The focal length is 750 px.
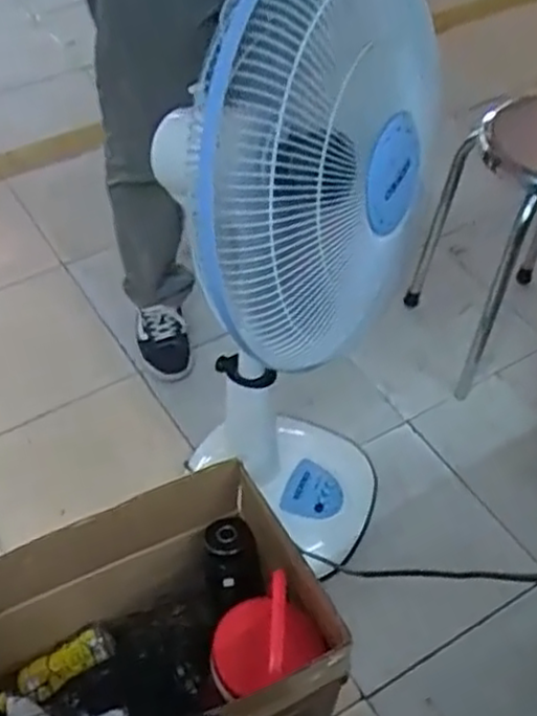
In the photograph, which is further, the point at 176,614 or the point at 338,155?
the point at 176,614

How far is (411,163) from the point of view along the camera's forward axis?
80.0cm

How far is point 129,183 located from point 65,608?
76.0 cm

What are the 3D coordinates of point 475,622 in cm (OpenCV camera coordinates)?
(35.0, 44.5, 123.9)

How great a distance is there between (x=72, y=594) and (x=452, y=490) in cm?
77.5

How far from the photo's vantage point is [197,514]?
1070mm

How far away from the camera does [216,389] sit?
1.60 m

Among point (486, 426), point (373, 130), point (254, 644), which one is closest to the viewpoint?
point (373, 130)

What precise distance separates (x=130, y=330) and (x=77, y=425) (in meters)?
0.24

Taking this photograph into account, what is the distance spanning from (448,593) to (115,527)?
1.985 feet

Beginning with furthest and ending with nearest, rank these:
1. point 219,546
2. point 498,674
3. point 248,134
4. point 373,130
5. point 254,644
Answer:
point 498,674 > point 219,546 > point 254,644 > point 373,130 > point 248,134

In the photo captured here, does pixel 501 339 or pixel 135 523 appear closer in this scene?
pixel 135 523

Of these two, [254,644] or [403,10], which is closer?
[403,10]

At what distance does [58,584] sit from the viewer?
1033 mm

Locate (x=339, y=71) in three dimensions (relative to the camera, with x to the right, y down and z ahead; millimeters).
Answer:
(63, -253, 701)

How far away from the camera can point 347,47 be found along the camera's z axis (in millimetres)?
701

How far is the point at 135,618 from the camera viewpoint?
3.982 feet

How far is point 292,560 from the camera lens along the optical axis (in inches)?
37.47

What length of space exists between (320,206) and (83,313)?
3.548 feet

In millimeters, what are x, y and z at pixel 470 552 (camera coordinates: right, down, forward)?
(375, 360, 1374)

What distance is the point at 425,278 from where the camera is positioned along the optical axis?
170.3cm

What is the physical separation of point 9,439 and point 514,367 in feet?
3.56

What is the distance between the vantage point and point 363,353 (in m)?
1.56
